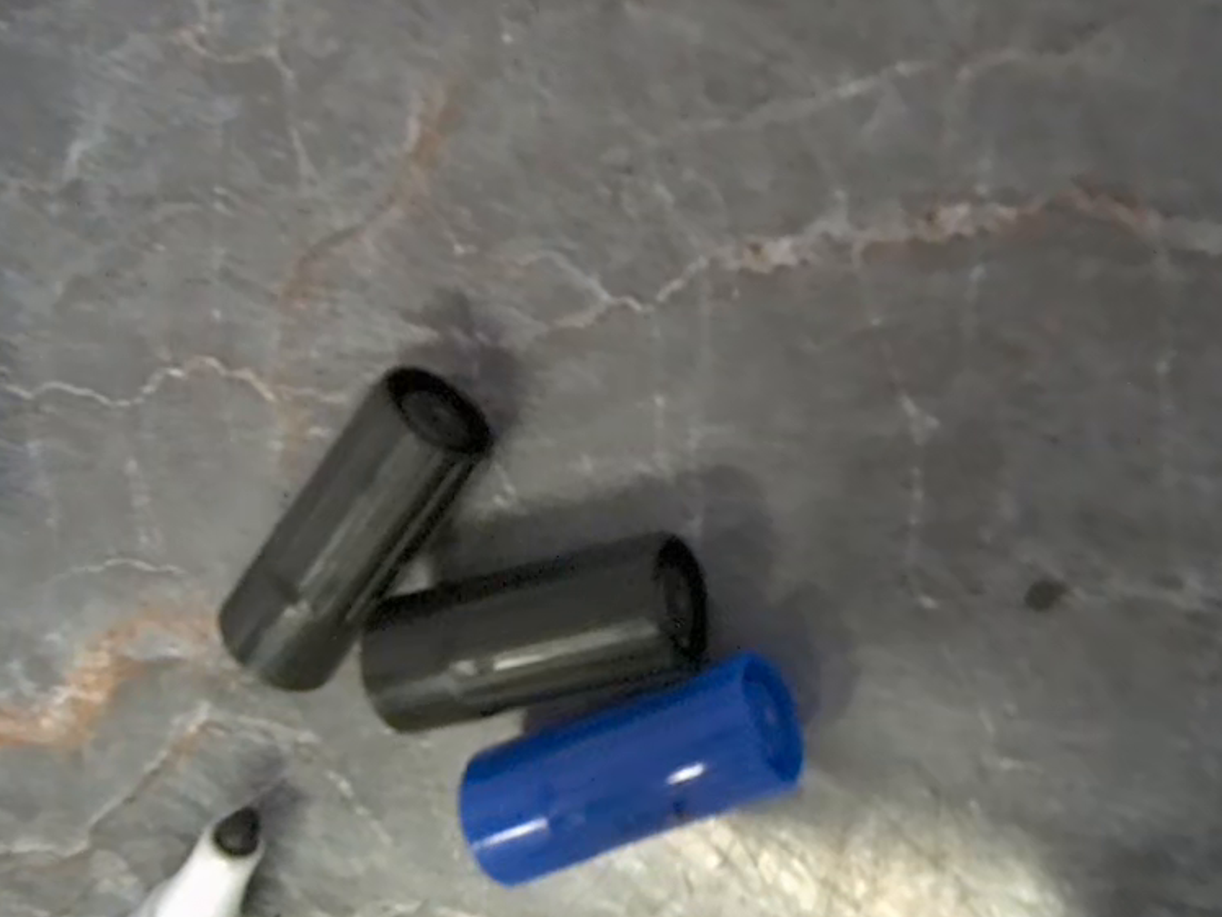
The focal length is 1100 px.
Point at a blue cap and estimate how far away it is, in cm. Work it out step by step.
Position in the image: (655, 764)
Endpoints: (463, 826), (795, 711)
Span in the image = √((795 - 463)² + (826 - 711)²) = 351 px
Physical span ≈ 3.6 cm
Distance from the camera = focal length · physical span / span in the image = 1100 · 3.6 / 351 = 11.3 cm
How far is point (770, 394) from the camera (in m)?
0.105
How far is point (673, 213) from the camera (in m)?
0.104
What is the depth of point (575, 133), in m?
0.105
